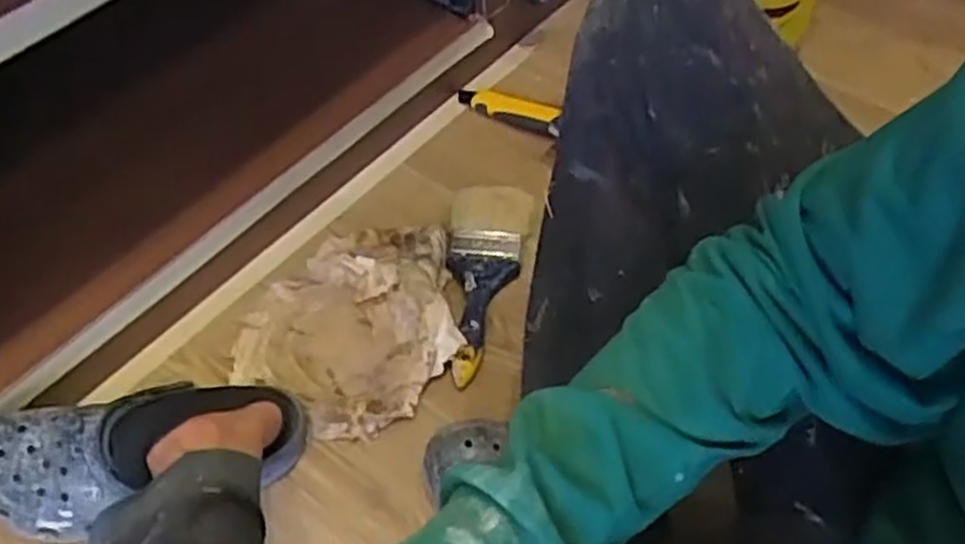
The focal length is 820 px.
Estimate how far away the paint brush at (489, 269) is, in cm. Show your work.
Opposite edges: (496, 185), (460, 390)
Actual span across the line of sight ≈ 20.0 cm
Apparent span = √((496 - 460)² + (390 - 185)²) = 208 px
Distance from the camera = focal length · actual span / apparent span = 820 · 20.0 / 208 = 78.8 cm
